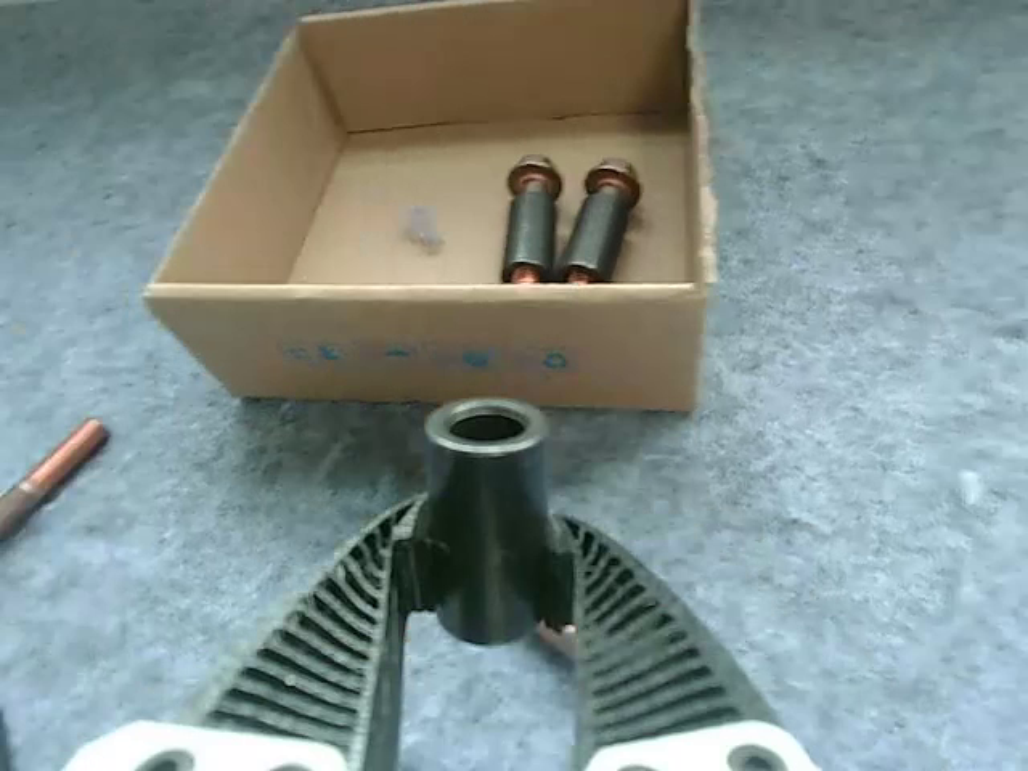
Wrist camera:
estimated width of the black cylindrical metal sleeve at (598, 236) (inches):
0.6
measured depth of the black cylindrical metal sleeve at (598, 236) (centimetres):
23.6
